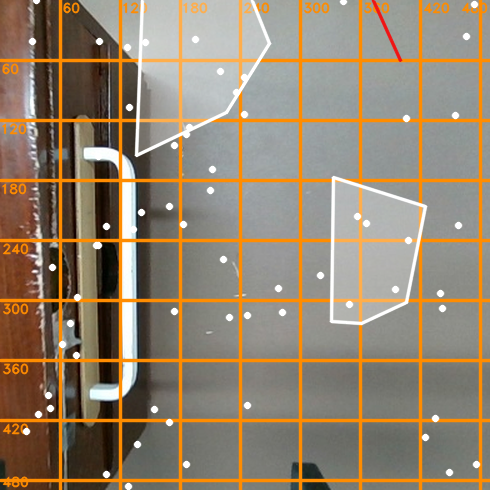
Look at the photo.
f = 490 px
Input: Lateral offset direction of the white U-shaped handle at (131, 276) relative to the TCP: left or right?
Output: Left.
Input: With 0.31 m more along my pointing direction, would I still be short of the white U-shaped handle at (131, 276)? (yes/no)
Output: No.
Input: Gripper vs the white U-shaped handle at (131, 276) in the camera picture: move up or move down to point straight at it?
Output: Up.
